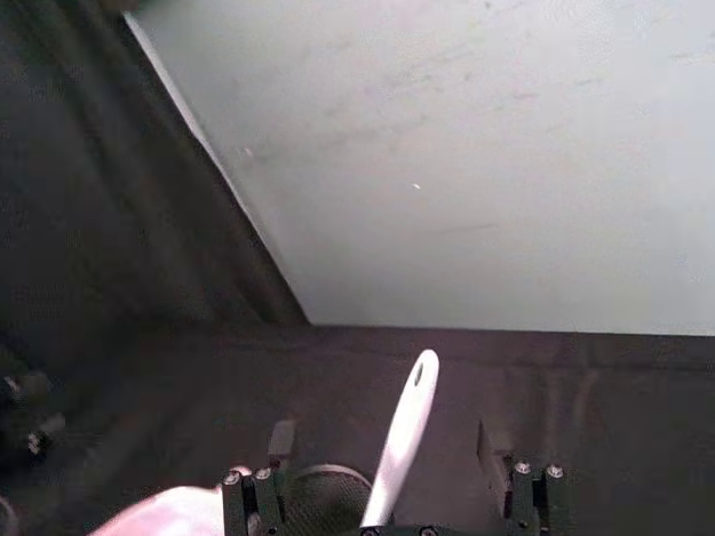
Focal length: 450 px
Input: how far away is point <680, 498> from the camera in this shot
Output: 0.253 m.
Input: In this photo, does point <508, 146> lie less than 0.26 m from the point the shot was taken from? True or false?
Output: False.
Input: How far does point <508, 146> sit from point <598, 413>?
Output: 0.418 m.
